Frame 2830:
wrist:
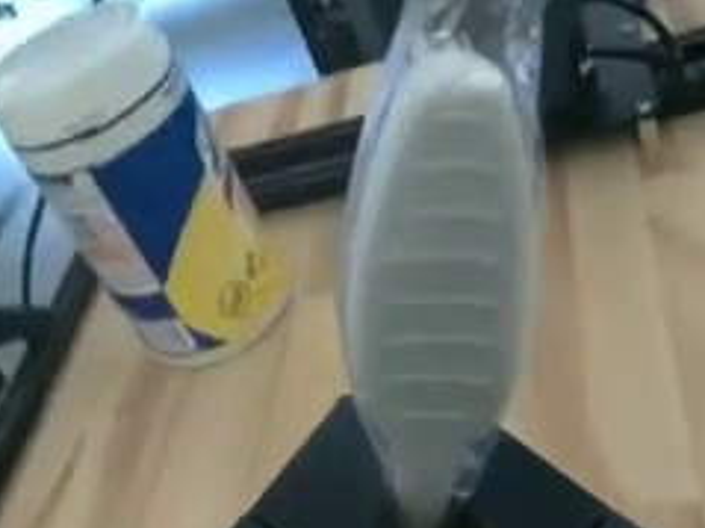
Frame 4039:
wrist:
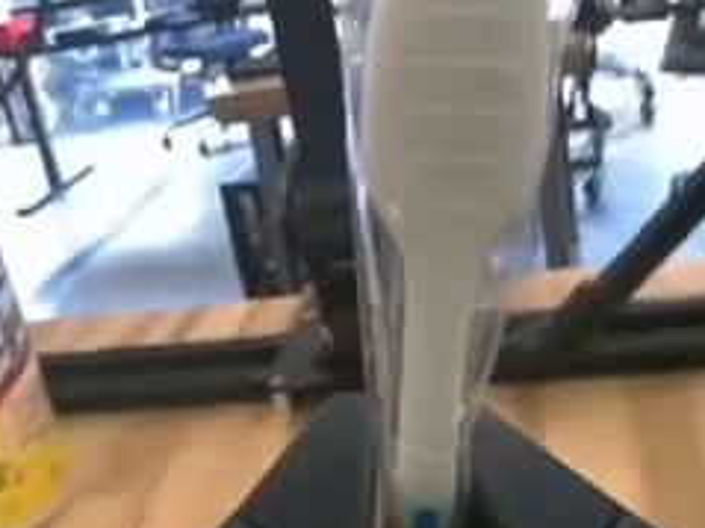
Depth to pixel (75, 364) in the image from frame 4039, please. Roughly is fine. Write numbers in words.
seven hundred seventy-four millimetres
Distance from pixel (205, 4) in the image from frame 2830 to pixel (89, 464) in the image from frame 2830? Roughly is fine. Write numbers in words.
three thousand eighty-two millimetres
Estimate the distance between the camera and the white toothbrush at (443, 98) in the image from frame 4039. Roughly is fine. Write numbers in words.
seventy-nine millimetres
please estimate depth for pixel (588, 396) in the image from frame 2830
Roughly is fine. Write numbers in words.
four hundred eighty-five millimetres
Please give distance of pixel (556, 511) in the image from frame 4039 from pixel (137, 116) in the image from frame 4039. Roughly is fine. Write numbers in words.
four thousand nine hundred twenty-five millimetres
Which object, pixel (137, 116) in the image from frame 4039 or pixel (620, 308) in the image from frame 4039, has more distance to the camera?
pixel (137, 116) in the image from frame 4039
